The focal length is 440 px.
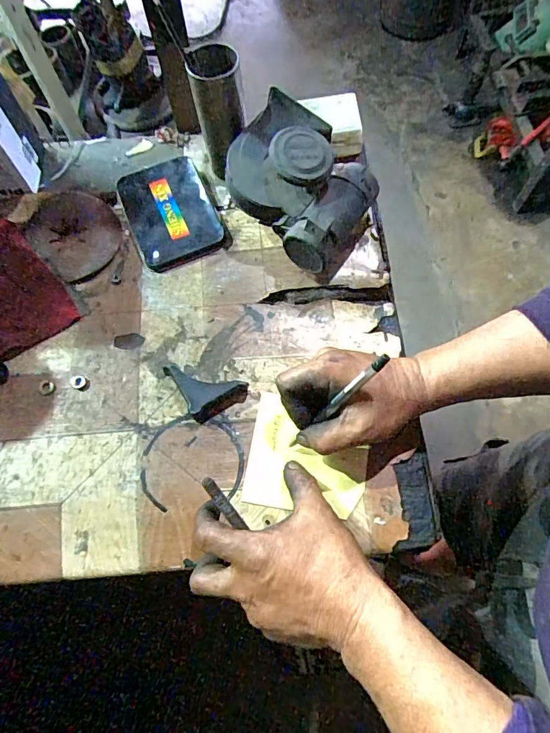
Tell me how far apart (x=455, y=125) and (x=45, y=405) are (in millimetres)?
1833

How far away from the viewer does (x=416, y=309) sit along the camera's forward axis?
1.387m

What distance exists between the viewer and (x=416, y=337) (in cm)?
138.2

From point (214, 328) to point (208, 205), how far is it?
0.149 meters

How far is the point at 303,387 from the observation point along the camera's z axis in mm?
351

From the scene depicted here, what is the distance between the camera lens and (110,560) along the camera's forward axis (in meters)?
0.376

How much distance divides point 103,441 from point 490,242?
1491 mm

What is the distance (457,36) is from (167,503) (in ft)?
6.845

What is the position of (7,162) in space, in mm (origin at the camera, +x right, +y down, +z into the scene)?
(-288, -220, 471)

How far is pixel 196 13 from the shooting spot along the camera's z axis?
195.8 centimetres

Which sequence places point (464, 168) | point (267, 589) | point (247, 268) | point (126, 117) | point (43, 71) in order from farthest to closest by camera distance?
point (126, 117)
point (464, 168)
point (43, 71)
point (247, 268)
point (267, 589)

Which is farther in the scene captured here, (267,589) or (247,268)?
(247,268)

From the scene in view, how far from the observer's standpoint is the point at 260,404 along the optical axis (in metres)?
0.418

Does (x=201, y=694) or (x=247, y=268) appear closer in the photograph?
(x=247, y=268)

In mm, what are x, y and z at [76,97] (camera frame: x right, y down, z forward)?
(-751, -1019, 1652)

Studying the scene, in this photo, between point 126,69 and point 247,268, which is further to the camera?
point 126,69

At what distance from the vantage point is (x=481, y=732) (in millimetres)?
234

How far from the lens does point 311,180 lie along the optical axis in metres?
0.406

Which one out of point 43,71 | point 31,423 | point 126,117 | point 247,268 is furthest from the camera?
point 126,117

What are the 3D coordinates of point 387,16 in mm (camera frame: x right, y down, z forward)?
(459, -1434, 1786)

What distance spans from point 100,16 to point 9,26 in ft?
1.433

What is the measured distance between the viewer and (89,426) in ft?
1.344

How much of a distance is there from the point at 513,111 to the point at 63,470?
5.899 ft
